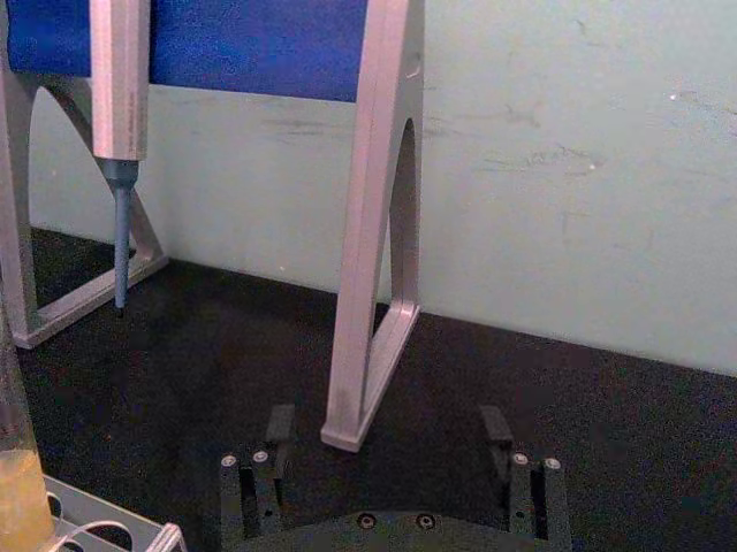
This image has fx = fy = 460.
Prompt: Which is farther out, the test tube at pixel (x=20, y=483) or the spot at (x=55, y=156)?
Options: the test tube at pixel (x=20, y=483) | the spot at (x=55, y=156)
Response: the spot at (x=55, y=156)

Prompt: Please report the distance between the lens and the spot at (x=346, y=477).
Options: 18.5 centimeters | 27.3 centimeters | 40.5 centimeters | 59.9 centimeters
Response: 27.3 centimeters

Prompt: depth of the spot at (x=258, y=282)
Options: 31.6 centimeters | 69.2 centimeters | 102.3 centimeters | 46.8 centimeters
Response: 46.8 centimeters

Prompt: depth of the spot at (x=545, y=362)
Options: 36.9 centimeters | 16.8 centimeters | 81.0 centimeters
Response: 36.9 centimeters

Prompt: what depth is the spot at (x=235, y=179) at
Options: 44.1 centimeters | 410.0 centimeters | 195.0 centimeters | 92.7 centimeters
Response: 44.1 centimeters

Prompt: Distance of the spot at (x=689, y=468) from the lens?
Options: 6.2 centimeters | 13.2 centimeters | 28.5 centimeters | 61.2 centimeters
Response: 28.5 centimeters

